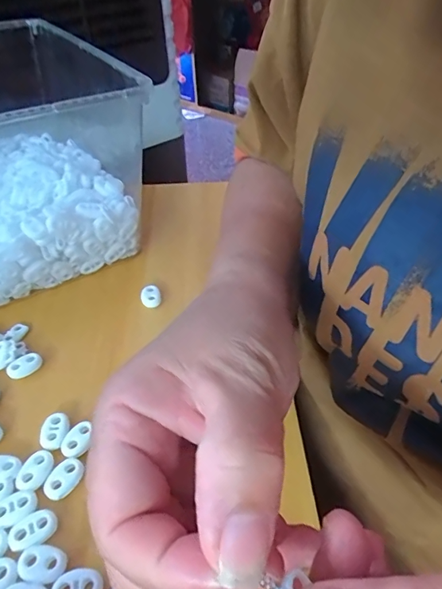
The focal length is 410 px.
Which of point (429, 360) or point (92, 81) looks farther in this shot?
point (92, 81)

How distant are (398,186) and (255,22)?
2.64m

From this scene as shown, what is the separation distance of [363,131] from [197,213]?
0.28 meters

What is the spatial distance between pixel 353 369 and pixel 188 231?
0.832 ft

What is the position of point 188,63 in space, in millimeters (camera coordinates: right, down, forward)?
(-154, -1096, 1968)

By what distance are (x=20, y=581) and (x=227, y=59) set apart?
245.0 cm

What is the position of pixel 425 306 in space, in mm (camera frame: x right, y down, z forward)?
(87, 5, 177)

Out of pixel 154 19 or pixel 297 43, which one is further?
pixel 154 19

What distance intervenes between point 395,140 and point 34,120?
0.43 meters

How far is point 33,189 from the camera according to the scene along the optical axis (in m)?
0.36

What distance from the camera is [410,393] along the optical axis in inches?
7.25

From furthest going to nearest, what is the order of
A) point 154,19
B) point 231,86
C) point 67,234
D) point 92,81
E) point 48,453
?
point 231,86 > point 154,19 > point 92,81 > point 67,234 > point 48,453

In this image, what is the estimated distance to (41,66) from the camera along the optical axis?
448 mm

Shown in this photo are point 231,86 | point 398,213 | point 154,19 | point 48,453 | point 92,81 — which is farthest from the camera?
point 231,86

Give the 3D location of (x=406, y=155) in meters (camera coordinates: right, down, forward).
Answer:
(0.076, -0.057, 0.170)

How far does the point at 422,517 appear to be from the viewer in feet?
0.72

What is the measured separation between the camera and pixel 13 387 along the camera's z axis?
275mm

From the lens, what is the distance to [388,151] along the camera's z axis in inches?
6.82

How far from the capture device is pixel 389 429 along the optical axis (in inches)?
8.47

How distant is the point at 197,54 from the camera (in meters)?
2.04

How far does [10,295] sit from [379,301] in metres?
0.27

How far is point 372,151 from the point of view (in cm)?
17.7

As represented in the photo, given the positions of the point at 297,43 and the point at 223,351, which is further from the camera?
the point at 297,43
